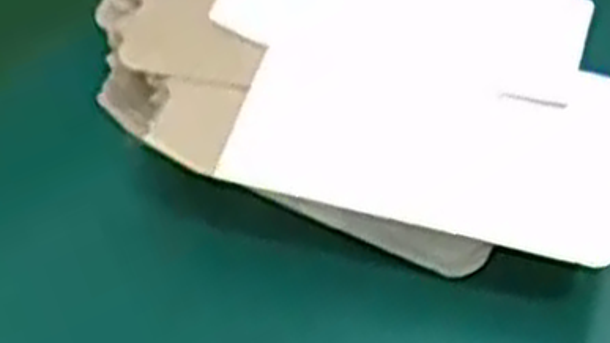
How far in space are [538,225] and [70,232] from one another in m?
0.228

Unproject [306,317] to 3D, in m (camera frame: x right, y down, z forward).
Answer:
(0.001, 0.062, 0.538)

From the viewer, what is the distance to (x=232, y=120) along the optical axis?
17.99 inches

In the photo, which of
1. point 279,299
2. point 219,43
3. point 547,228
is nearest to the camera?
point 547,228

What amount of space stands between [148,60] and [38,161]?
0.105 metres

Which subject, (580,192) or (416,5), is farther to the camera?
(416,5)

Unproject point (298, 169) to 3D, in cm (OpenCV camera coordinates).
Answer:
(-0.2, -0.1, 44.8)

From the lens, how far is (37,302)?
56.2 cm

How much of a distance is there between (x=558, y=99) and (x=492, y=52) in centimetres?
3.3

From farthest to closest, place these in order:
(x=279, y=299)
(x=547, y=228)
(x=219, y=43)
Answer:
1. (x=279, y=299)
2. (x=219, y=43)
3. (x=547, y=228)

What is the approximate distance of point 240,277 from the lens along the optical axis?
21.71 inches

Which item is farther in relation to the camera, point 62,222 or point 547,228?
point 62,222

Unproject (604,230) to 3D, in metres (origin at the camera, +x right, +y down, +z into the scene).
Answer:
(0.104, 0.021, 0.428)

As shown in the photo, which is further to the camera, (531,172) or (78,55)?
(78,55)

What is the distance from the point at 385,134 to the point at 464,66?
0.146 ft

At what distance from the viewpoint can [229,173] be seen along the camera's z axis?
448 millimetres

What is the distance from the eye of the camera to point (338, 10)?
492 millimetres

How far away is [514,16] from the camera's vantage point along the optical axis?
48.9 centimetres

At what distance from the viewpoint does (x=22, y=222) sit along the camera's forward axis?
56.7 cm

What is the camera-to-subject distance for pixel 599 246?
0.424 meters

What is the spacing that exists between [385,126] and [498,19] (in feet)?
0.226

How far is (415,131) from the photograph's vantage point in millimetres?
461

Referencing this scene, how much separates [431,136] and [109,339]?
0.610 ft
